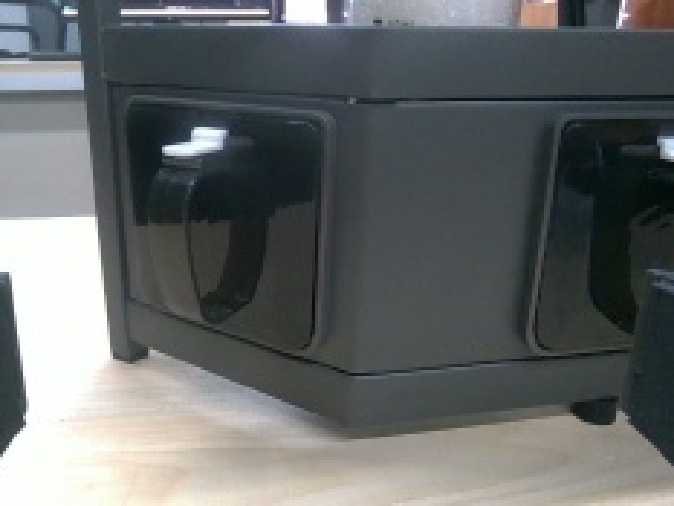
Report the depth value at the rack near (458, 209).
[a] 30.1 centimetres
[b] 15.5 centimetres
b
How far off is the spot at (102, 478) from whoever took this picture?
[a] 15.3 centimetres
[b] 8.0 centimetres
a
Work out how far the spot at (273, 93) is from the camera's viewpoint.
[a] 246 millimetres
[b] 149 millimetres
b
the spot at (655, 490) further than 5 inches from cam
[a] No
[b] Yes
b
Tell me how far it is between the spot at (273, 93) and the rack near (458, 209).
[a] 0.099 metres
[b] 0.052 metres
b
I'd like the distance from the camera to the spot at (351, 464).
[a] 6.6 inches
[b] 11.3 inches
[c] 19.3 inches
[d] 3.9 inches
a
